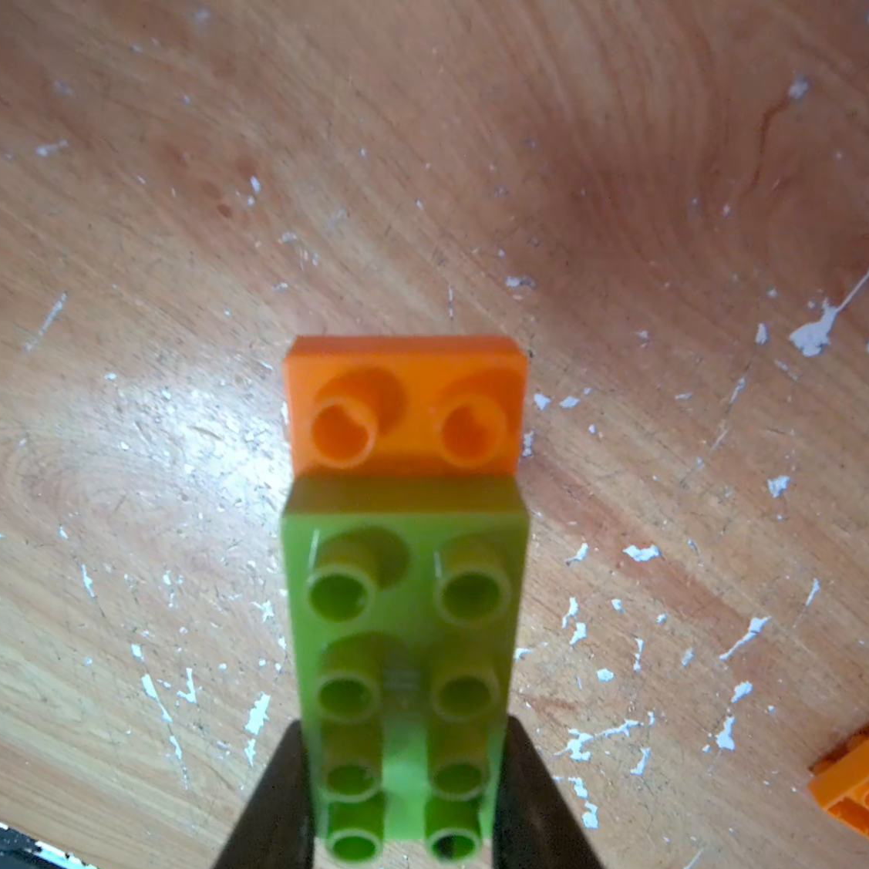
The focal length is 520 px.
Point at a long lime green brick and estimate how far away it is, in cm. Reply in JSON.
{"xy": [407, 554], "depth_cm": 6.9}
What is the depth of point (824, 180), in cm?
13.1
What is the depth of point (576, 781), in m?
0.214
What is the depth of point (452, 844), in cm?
9.1
